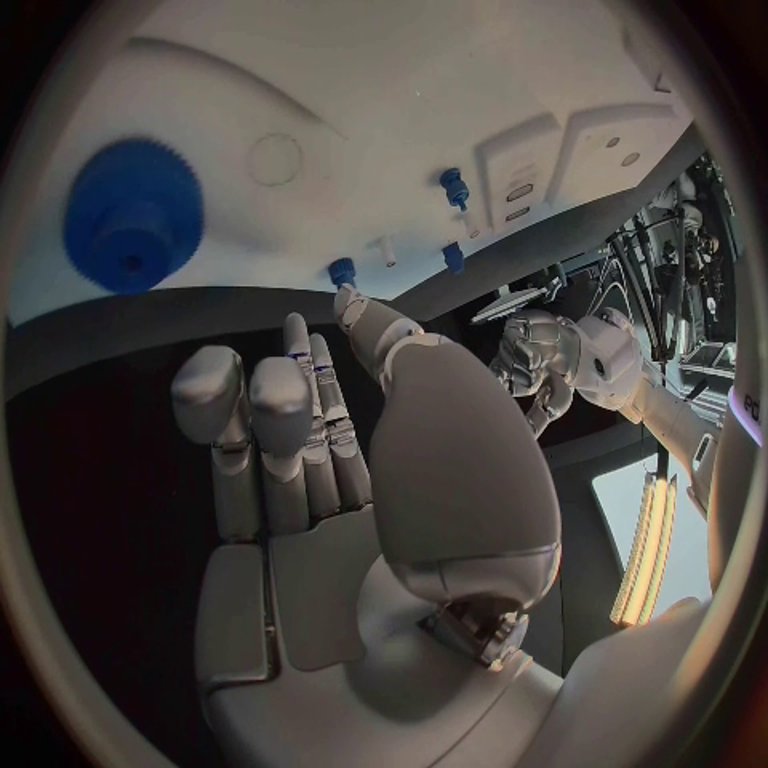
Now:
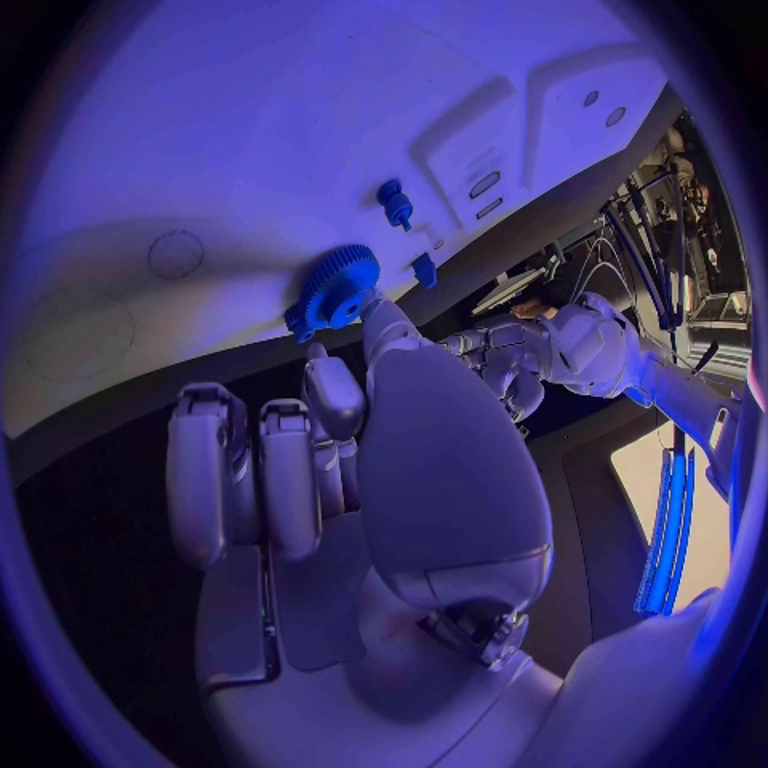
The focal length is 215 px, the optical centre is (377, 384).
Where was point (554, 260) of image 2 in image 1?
[556, 282]
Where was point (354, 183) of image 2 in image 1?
[429, 161]
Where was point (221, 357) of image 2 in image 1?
[256, 299]
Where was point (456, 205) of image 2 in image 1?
[494, 204]
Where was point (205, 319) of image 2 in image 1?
[264, 245]
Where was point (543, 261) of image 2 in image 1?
[545, 281]
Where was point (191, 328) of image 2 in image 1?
[247, 251]
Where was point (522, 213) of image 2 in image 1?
[540, 226]
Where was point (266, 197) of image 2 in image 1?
[366, 145]
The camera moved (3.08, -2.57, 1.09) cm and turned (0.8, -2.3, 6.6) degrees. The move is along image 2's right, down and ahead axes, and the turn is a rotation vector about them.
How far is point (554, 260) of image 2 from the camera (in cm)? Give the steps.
Same point in image 1: (556, 282)
Lens distortion: too large to triangulate
Depth by eye ~ 92.6 cm
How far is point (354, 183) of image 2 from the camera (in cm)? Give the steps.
Same point in image 1: (429, 161)
Lens distortion: too large to triangulate
Depth by eye ~ 8.1 cm
